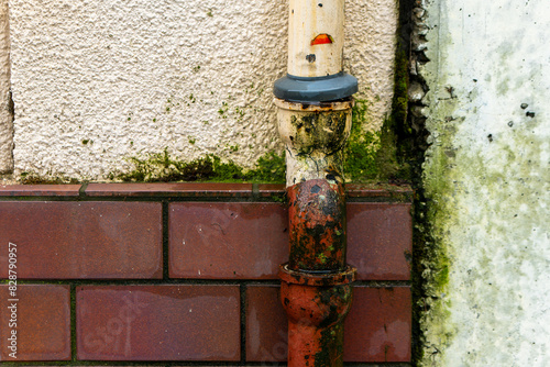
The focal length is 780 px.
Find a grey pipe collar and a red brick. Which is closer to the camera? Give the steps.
Grey pipe collar: at (316, 88), depth ≈ 109.3 cm
Red brick: at (361, 325), depth ≈ 120.8 cm
Compare the depths: 109.3 < 120.8
Closer: grey pipe collar
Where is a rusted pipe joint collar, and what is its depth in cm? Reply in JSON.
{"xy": [317, 277], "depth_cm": 109.8}
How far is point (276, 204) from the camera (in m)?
1.190
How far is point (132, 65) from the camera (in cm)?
120.6
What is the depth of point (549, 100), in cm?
118.2
